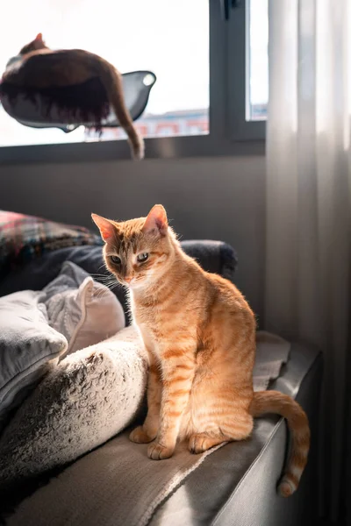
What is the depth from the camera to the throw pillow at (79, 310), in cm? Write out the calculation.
Opposite edges: (64, 261), (100, 341)
Physical size across the line of sight ≈ 22.0 cm
Size in the image = sqrt((100 - 64)^2 + (341 - 261)^2) = 88 px
Focal length ≈ 500 px
Distance = focal length * physical size / size in the image = 500 * 22.0 / 88 = 125.0 cm
